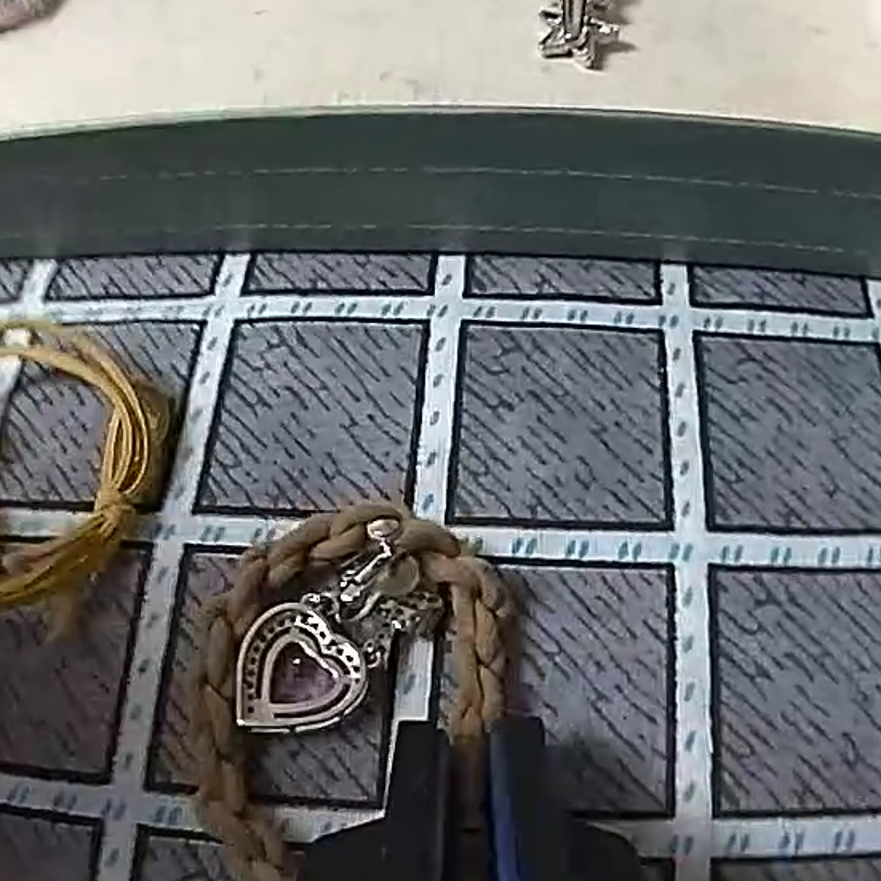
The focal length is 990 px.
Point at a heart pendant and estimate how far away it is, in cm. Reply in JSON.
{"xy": [302, 673], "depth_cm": 13.4}
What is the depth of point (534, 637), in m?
0.14
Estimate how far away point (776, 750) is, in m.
0.13
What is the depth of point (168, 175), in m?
0.15
